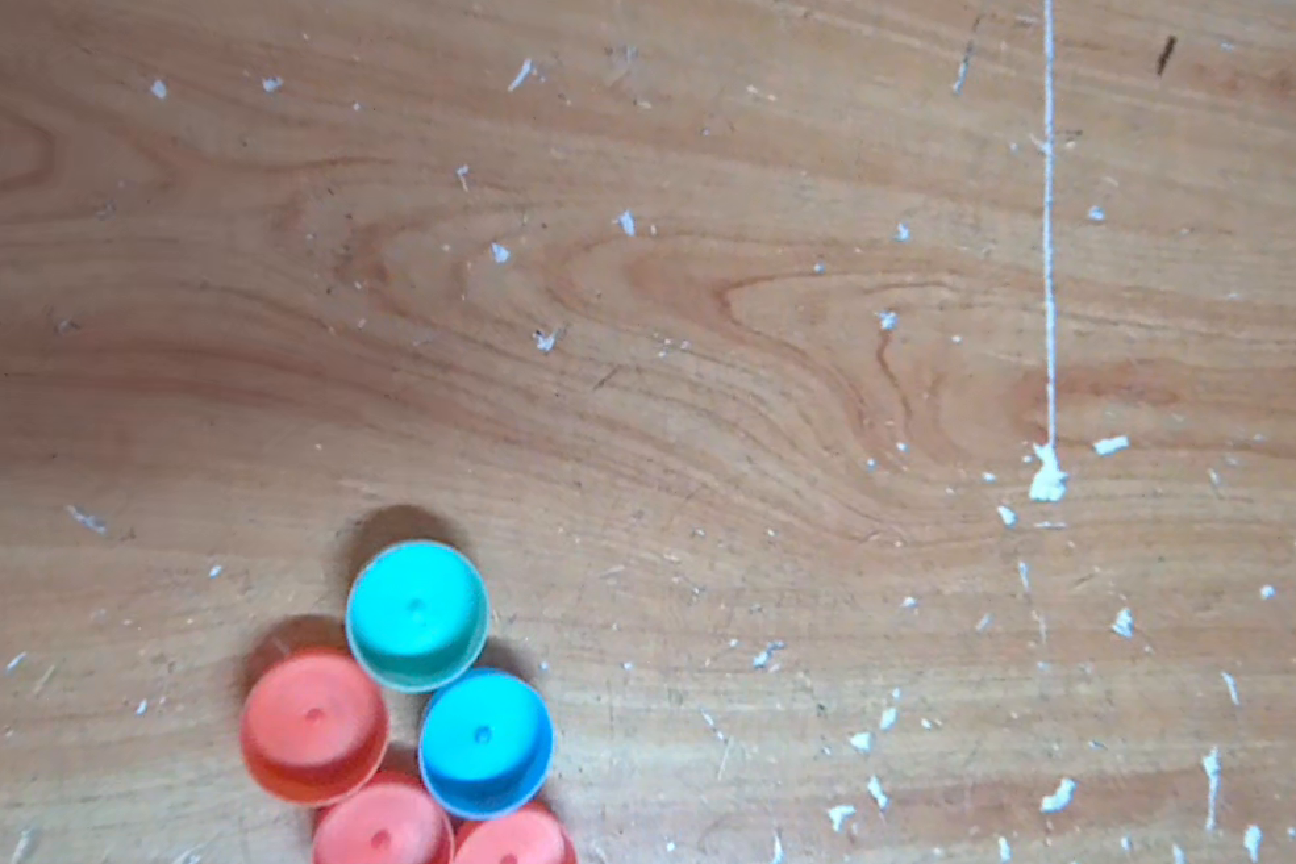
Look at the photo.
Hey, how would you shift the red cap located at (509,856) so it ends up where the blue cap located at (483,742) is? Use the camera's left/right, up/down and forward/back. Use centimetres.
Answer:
Left by 1 centimeter, up by 2 centimeters, back by 0 centimeters.
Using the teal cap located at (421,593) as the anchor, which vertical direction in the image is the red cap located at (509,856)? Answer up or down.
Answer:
Down.
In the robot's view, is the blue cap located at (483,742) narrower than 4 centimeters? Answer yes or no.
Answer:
Yes.
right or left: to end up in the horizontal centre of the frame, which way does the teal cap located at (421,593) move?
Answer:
Right.
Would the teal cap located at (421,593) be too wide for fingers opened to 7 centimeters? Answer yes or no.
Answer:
No.
